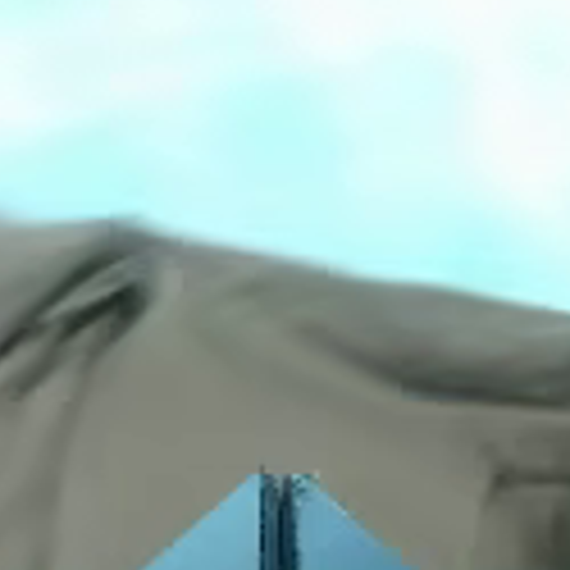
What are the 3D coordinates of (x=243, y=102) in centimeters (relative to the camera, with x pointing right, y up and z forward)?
(-1.6, 7.0, 42.5)

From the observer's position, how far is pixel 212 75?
1.371 ft

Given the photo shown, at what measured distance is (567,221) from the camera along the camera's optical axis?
506 mm

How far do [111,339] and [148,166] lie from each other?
6.5cm

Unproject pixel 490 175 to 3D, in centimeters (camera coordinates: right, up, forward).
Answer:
(9.0, 4.8, 48.4)

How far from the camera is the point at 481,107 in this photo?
47.8 cm

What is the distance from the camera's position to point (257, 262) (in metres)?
0.424

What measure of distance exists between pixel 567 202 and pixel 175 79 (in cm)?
19.9

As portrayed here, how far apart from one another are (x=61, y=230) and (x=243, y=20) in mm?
108

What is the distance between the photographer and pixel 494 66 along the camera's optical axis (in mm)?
479

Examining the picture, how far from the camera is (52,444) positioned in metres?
0.385

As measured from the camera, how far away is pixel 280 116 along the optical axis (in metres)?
0.431

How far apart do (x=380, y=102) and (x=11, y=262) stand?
0.543 ft

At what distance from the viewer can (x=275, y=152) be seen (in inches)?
16.99

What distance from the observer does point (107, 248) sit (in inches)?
15.60

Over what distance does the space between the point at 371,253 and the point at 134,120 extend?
11.3cm

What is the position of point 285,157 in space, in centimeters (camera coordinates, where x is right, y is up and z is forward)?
(0.0, 5.0, 43.3)

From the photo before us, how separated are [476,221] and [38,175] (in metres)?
0.194

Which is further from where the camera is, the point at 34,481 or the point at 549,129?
the point at 549,129
